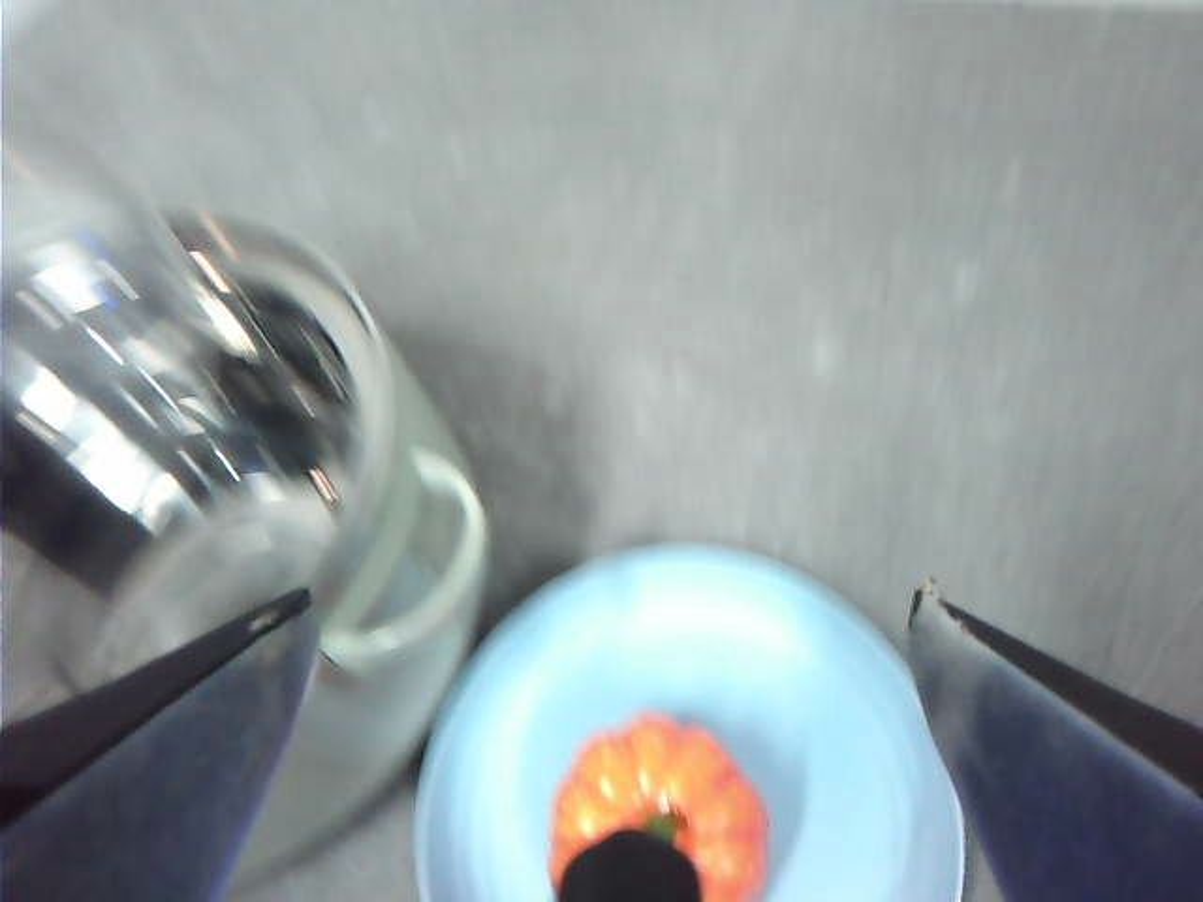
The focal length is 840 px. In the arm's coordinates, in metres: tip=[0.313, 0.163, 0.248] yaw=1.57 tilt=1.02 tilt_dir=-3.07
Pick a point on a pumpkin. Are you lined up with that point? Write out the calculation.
Pumpkin: pixel (658, 814)
Going straight down, the gripper lands at: (678, 892)
Gap right in the image: about -0.004 m
Gap up in the image: about 0.013 m
Image right, in the arm's axes = (cos(yaw), sin(yaw)) = (cos(1.57), sin(1.57)) = (0.001, 1.000)
Image up, in the arm's axes = (-sin(yaw), cos(yaw)) = (-1.000, 0.001)
Move = gap right * image right + gap up * image up = -0.004 * (0.001, 1.000) + 0.013 * (-1.000, 0.001) = (-0.013, -0.004) m
New position = tip + move = (0.313, 0.163) + (-0.013, -0.004) = (0.300, 0.159) m
Length of the move = sqrt((-0.013)^2 + (-0.004)^2) = 0.014 m
Lined up (within 0.02 m)? 0.014 < 0.02, so yes
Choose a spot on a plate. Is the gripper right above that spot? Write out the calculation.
Plate: pixel (826, 658)
Going straight down, the gripper lands at: (678, 892)
Gap right in the image: about 0.065 m
Gap up in the image: about 0.082 m
Image right, in the arm's axes = (cos(yaw), sin(yaw)) = (cos(1.57), sin(1.57)) = (0.001, 1.000)
Image up, in the arm's axes = (-sin(yaw), cos(yaw)) = (-1.000, 0.001)
Move = gap right * image right + gap up * image up = 0.065 * (0.001, 1.000) + 0.082 * (-1.000, 0.001) = (-0.082, 0.065) m
New position = tip + move = (0.313, 0.163) + (-0.082, 0.065) = (0.231, 0.228) m
Length of the move = sqrt((-0.082)^2 + 0.065^2) = 0.105 m
Lined up (within 0.02 m)? 0.105 >= 0.02, so no
